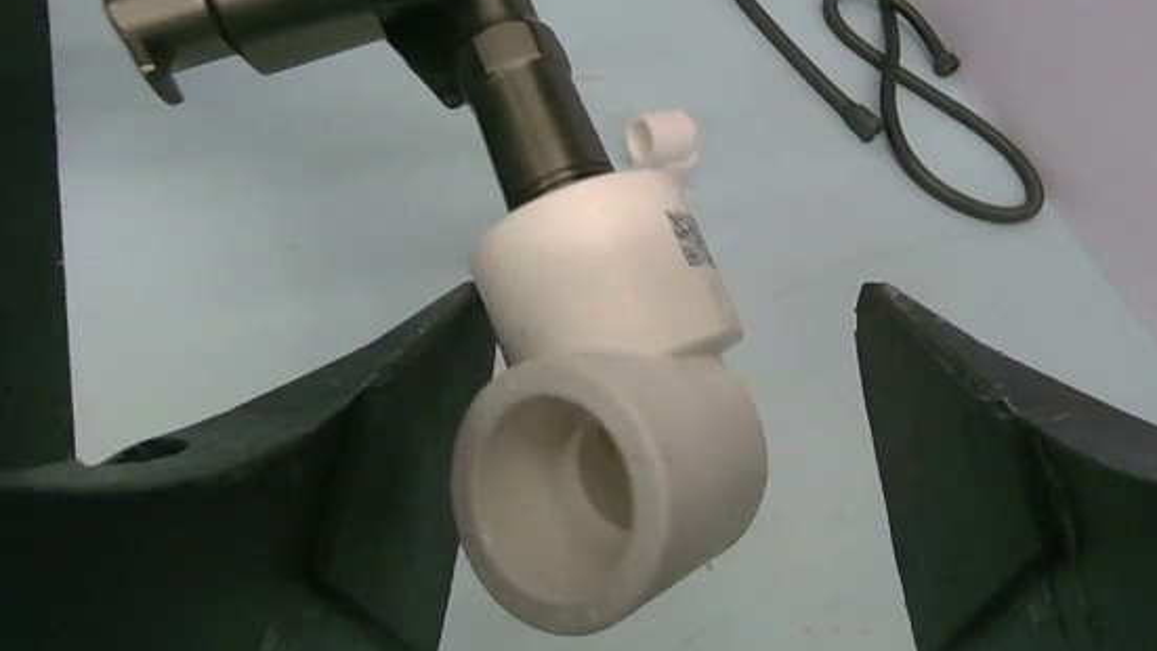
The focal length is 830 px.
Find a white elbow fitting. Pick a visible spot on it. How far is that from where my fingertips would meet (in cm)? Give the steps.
Where the fingertips would meet: pixel (674, 299), depth ≈ 14.9 cm
White elbow fitting: pixel (568, 452), depth ≈ 11.4 cm
Ahead = object depth − fingertip depth = 11.4 − 14.9 = -3.5 cm
Right of the fingertips ≈ -1.4 cm
Down from the fingertips ≈ 1.7 cm
Distance = √(ahead² + right² + down²) = √((-3.5)² + (-1.4)² + 1.7²) = 4.1 cm
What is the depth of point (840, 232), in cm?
58.4
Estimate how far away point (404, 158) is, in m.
0.480
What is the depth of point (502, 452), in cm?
10.9
